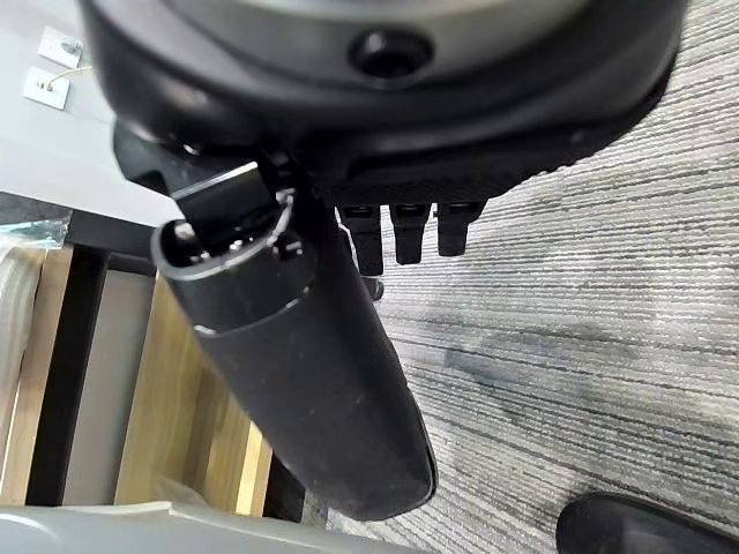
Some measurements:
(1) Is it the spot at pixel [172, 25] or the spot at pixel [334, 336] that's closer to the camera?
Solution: The spot at pixel [172, 25].
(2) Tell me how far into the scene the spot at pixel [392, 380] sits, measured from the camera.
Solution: About 3.2 inches.
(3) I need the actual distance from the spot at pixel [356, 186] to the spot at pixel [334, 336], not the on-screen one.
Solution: About 1.1 inches.
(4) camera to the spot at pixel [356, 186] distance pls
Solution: About 2.6 inches.
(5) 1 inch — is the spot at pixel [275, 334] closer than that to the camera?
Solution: No.
